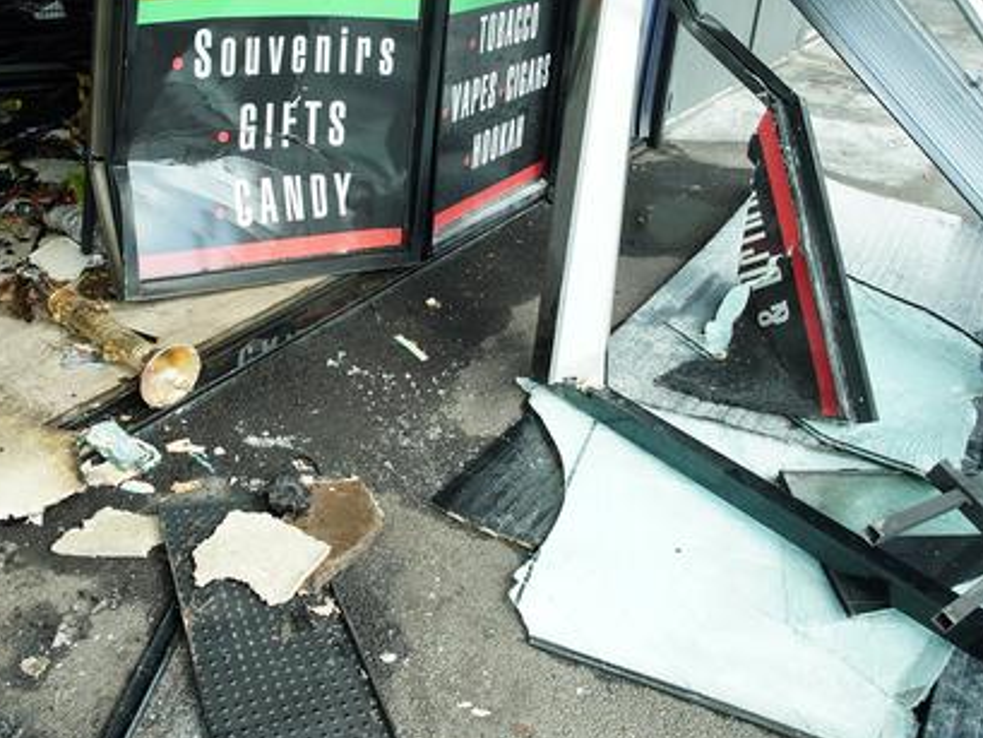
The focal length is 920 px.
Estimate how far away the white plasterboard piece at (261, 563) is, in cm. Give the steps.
Edges: (198, 544), (314, 574)
Physical size ≈ 31.4 cm
Size in pixels = √((314 - 198)² + (574 - 544)²) = 120 px
Distance from the camera = focal length · physical size / size in pixels = 920 · 31.4 / 120 = 240.7 cm
